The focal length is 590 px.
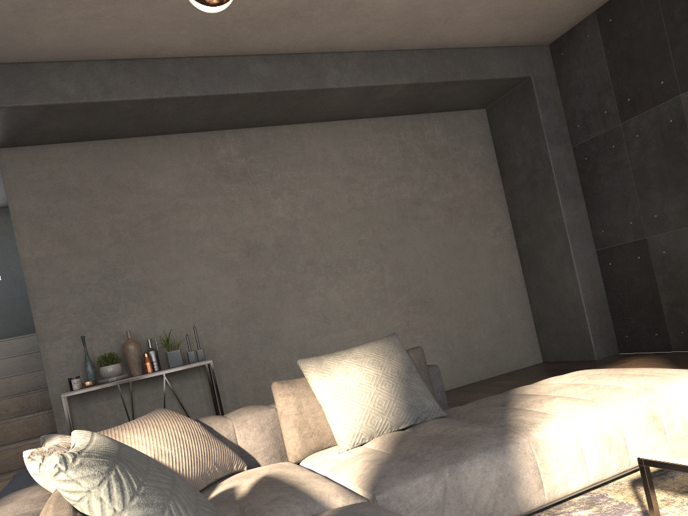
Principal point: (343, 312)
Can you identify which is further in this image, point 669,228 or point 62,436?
point 669,228

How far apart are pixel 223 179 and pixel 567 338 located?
3627 mm

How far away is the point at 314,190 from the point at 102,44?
83.9 inches

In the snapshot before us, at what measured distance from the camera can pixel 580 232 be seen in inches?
222

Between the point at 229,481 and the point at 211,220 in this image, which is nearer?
the point at 229,481

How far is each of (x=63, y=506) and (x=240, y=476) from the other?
130cm

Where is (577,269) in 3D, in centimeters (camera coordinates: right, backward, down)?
(220, -560, -40)

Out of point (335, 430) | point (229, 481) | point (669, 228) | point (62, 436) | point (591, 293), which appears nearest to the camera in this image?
point (62, 436)

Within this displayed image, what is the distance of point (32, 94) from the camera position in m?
3.99

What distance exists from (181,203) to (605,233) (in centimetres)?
387

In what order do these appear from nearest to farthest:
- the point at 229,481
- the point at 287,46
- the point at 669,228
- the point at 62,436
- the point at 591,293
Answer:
the point at 62,436
the point at 229,481
the point at 287,46
the point at 669,228
the point at 591,293

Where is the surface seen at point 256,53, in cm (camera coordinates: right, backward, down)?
(-68, -459, -200)

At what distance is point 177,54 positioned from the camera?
14.2 feet

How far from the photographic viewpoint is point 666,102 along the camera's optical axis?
475 centimetres

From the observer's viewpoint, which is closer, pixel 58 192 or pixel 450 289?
pixel 58 192

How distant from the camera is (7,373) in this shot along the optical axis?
5383 millimetres

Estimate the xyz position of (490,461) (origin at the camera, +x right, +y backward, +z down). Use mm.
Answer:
(512, -2080, 524)

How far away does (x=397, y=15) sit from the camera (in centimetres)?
448

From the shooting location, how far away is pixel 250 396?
5.09 m

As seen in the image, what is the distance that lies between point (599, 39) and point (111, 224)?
447 centimetres

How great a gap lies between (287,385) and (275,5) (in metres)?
2.74

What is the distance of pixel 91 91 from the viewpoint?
163 inches

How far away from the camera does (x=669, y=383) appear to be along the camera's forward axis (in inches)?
98.1
